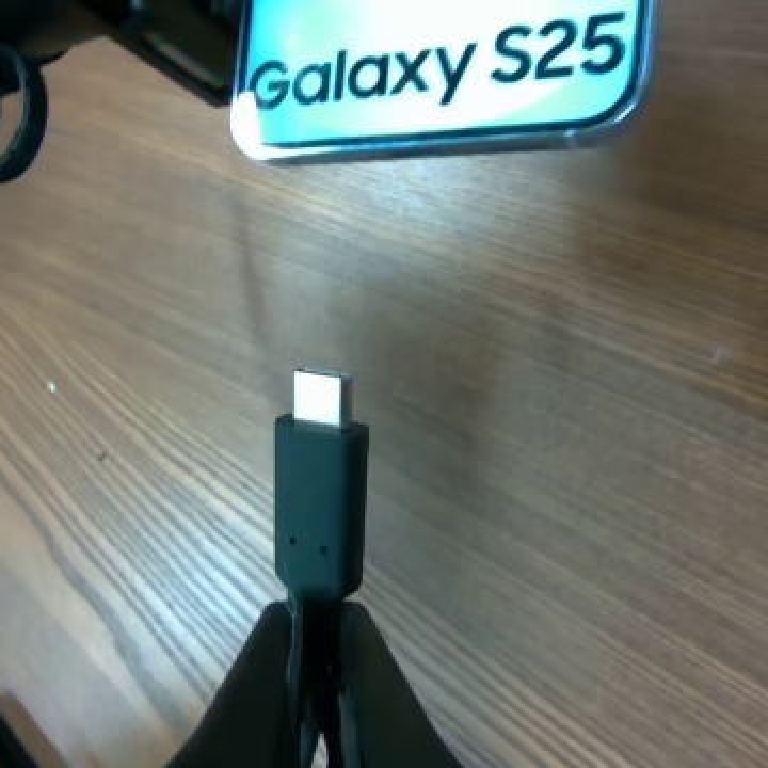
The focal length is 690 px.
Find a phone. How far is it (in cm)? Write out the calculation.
Pixel: (370, 75)
Edges: (235, 80), (647, 80)
Apparent size = 647 - 235 = 412 px
True size ≈ 6.9 cm
Distance = focal length · true size / apparent size = 690 · 6.9 / 412 = 11.6 cm
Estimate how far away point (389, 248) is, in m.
0.30
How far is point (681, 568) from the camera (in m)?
0.23
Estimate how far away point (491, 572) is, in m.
0.27
